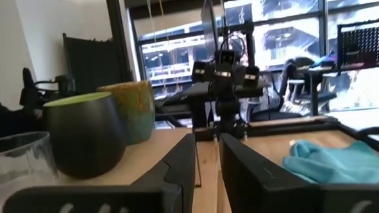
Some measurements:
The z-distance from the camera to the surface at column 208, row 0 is 110.5cm.
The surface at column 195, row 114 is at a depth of 113.3cm.
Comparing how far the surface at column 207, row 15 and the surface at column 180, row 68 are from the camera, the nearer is the surface at column 207, row 15.
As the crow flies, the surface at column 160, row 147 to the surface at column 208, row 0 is 98.9cm.
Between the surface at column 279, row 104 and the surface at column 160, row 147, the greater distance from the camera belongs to the surface at column 279, row 104.
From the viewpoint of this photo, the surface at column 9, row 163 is 16.3cm away.
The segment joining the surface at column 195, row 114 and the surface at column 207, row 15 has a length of 57.3cm.
